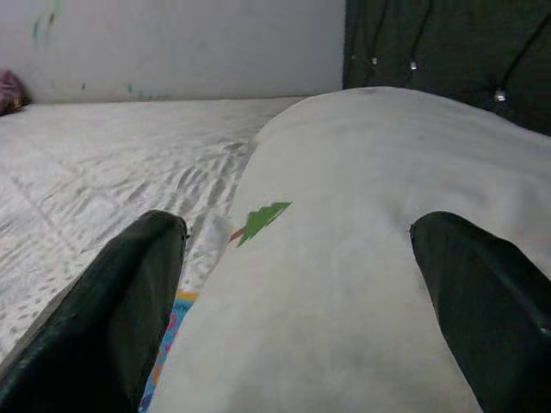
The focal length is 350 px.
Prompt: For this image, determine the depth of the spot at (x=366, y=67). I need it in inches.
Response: 37.8

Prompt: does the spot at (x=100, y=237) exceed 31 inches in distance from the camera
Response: No

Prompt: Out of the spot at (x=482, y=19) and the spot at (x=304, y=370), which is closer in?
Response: spot at (x=304, y=370)

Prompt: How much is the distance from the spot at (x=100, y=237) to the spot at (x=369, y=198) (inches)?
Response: 15.9

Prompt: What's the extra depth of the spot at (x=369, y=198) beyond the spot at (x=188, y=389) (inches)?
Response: 1.4

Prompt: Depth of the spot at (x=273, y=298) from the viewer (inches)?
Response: 7.2

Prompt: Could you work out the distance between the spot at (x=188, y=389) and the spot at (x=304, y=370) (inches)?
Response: 2.5

